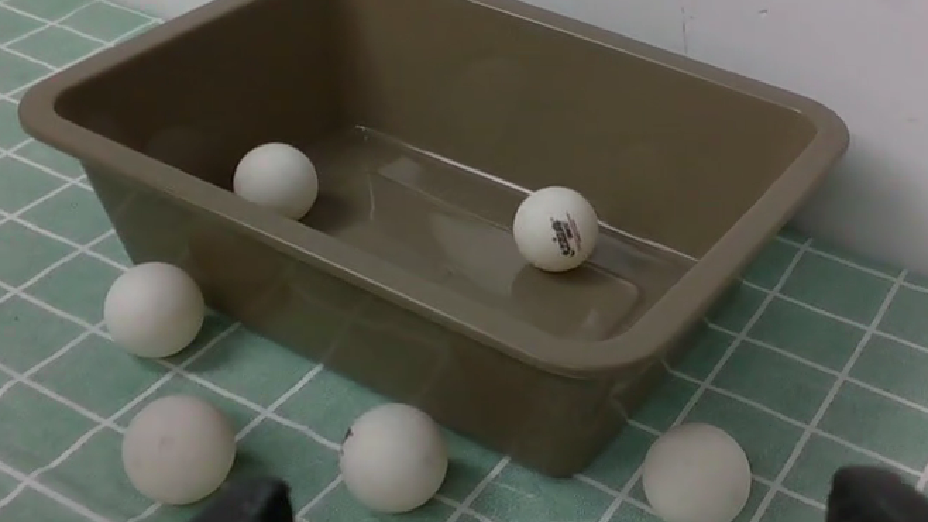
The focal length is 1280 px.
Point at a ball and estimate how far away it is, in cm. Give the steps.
Position in the image: (178, 447)
Edges: (154, 498), (202, 401)
Size in pixels = sqrt((202 - 154)^2 + (498 - 401)^2) = 108 px
Real size: about 4.0 cm
Distance from the camera = focal length * real size / size in pixels = 1280 * 4.0 / 108 = 47.4 cm
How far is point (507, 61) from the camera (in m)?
0.67
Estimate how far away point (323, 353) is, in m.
0.56
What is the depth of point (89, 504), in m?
0.49
